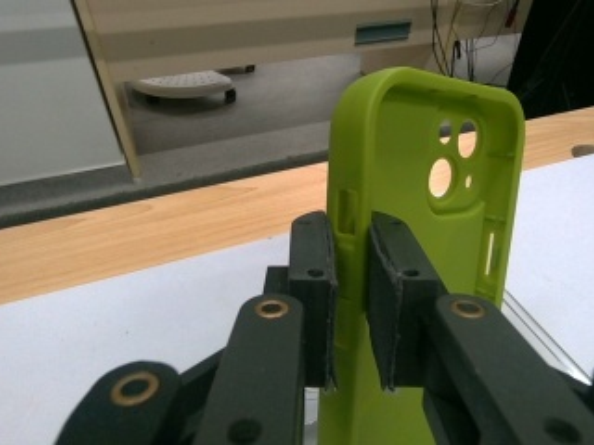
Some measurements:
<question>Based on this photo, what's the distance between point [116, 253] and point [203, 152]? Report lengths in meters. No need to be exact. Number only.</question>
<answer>1.2</answer>
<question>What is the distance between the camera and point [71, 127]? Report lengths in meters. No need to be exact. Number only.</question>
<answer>1.2</answer>
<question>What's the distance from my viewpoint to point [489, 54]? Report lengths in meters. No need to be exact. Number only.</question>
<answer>1.6</answer>
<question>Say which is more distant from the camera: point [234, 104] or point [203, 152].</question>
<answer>point [234, 104]</answer>
